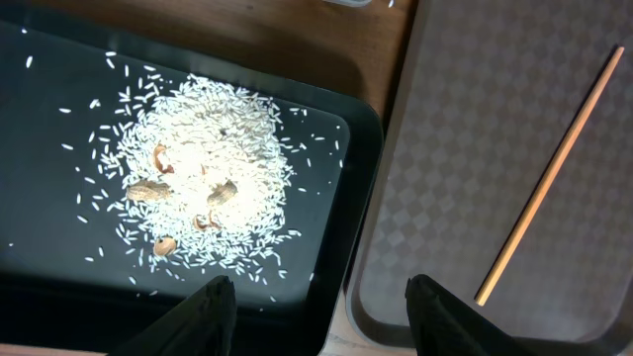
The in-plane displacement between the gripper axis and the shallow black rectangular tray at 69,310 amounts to 16.5 cm left and 9.9 cm down.
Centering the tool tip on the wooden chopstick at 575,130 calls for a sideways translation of 21.4 cm right.
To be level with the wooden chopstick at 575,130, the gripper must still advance 18.6 cm.
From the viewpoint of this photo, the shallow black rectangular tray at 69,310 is 21.1 cm away.
